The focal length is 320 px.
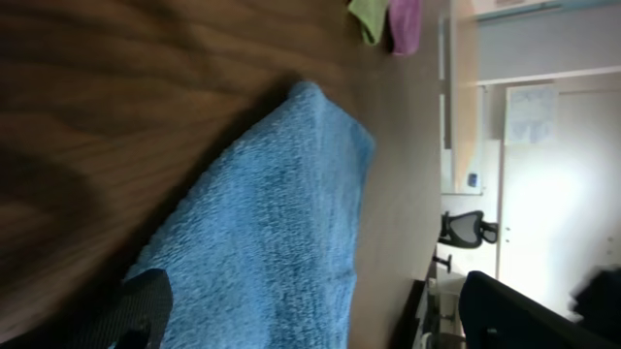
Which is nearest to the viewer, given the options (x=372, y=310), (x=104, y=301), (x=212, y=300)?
(x=104, y=301)

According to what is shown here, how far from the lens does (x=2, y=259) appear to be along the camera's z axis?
8.9cm

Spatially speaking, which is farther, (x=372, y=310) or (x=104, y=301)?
(x=372, y=310)

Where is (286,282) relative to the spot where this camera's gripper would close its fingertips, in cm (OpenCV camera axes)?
(-1.4, 2.7, 8.3)

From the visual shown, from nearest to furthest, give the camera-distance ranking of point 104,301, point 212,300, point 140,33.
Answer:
point 104,301 → point 140,33 → point 212,300

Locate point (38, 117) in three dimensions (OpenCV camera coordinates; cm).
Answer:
(-8.3, -1.7, 9.4)

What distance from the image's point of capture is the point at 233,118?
0.17m

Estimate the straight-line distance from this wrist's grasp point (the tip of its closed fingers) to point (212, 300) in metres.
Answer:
0.07

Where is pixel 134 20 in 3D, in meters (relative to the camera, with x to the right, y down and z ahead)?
(-0.068, -0.059, 0.119)

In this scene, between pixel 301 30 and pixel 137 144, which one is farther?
pixel 301 30

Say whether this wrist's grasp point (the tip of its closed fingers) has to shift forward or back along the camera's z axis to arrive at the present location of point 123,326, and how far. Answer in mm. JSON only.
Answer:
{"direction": "back", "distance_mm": 21}

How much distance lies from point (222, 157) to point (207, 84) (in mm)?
36

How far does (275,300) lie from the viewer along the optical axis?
0.577 feet

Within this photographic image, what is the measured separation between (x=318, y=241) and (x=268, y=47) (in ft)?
0.40

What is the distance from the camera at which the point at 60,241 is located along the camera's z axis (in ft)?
0.33

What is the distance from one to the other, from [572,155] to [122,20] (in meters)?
3.87

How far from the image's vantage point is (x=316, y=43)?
0.24m

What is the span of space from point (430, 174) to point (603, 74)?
320.6 centimetres

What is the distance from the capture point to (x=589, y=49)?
2.67 m

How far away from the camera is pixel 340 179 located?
0.940ft

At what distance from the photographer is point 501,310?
7.5 centimetres

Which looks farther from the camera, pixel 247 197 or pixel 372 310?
pixel 372 310

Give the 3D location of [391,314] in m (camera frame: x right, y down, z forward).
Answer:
(0.121, 0.214, 0.480)

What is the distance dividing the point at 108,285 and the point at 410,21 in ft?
1.56

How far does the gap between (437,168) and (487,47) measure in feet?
9.10

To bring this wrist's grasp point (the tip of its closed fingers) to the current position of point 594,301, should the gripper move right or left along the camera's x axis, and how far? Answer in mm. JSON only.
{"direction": "right", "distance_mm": 189}

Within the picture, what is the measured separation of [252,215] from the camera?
0.16m
